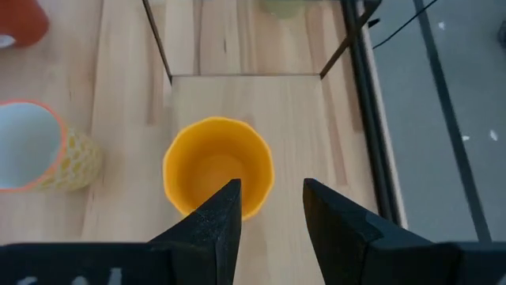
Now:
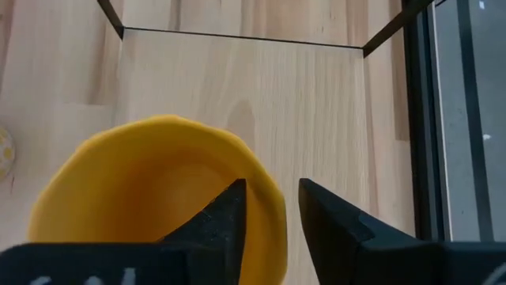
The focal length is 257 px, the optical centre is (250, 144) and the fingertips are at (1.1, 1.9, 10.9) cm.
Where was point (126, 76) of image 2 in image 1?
[176, 105]
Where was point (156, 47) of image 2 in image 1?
[193, 86]
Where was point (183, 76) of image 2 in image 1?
[210, 102]
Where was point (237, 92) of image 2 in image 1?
[244, 108]
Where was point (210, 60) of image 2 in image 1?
[226, 91]
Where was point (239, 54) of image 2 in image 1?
[244, 86]
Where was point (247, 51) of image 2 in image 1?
[248, 84]
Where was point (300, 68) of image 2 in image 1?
[282, 91]
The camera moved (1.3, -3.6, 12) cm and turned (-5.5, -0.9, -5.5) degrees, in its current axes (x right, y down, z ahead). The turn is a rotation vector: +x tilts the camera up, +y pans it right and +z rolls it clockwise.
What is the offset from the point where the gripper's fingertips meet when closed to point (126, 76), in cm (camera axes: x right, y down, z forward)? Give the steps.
In image 1: (176, 105)
Lens distortion: small
Without the rotation = (176, 105) rotated by (5.5, 0.9, 5.5) degrees = (184, 73)
Disparity in x = 184 - 126 = 58 px
Pixels from centre = 184 - 250 = -66 px
Depth = (focal length * move right - pixels from centre * move ahead) / disparity = (257 * 1.3 - (-66) * 12) / 58 = (334.1 - (-792)) / 58 = 1126.1 / 58 = 19.4 cm
Right of the camera = (x - centre x) * depth / focal length = (126 - 250) * 19.4 / 257 = -9.4 cm
Down from the camera = (y - centre y) * depth / focal length = (76 - 144) * 19.4 / 257 = -5.1 cm
Offset = (right, down, depth) - fingertips = (-9.4, -5.1, 19.4) - (1.1, 1.9, 10.9) = (-10.5, -7.0, 8.5) cm
Would the fingertips close on that exact spot? no
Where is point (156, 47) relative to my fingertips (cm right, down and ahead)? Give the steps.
In image 1: (193, 86)
Lens distortion: small
Without the rotation = (193, 86) rotated by (5.5, 0.9, 5.5) degrees = (203, 54)
Disparity in x = 203 - 156 = 47 px
Pixels from centre = 203 - 250 = -47 px
Depth = (focal length * move right - pixels from centre * move ahead) / disparity = (257 * 1.3 - (-47) * 12) / 47 = (334.1 - (-564)) / 47 = 898.1 / 47 = 19.1 cm
Right of the camera = (x - centre x) * depth / focal length = (156 - 250) * 19.1 / 257 = -7.0 cm
Down from the camera = (y - centre y) * depth / focal length = (47 - 144) * 19.1 / 257 = -7.2 cm
Offset = (right, down, depth) - fingertips = (-7.0, -7.2, 19.1) - (1.1, 1.9, 10.9) = (-8.1, -9.1, 8.2) cm
Would the fingertips close on that exact spot? no
